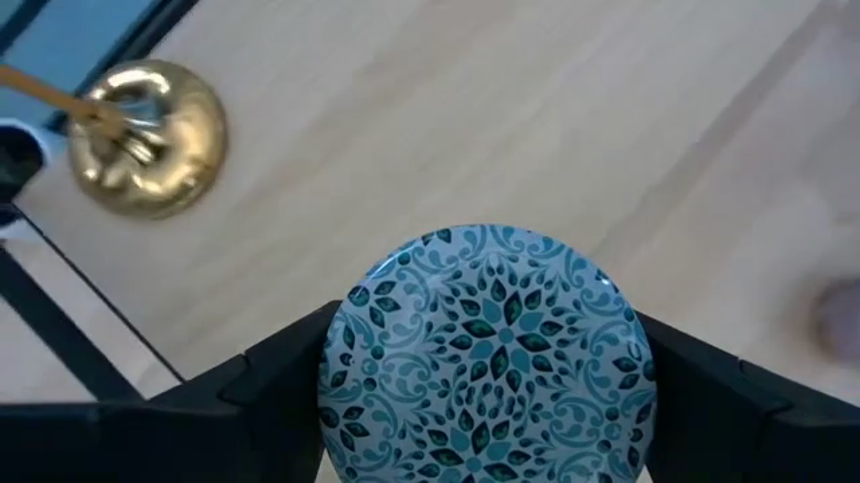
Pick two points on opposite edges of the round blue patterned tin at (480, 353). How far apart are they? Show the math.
Real span ~ 6.1 cm
Edges: (323, 353), (651, 353)
Span in pixels = 651 - 323 = 328 px
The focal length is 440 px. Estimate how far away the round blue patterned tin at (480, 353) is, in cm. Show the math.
Distance from the camera = focal length * real span / span in pixels = 440 * 6.1 / 328 = 8.2 cm
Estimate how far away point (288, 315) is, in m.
0.177
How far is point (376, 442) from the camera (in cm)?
8.0
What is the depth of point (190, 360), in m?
0.178
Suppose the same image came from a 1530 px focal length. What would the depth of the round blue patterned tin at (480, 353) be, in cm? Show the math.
Distance from the camera = focal length * real span / span in pixels = 1530 * 6.1 / 328 = 28.5 cm
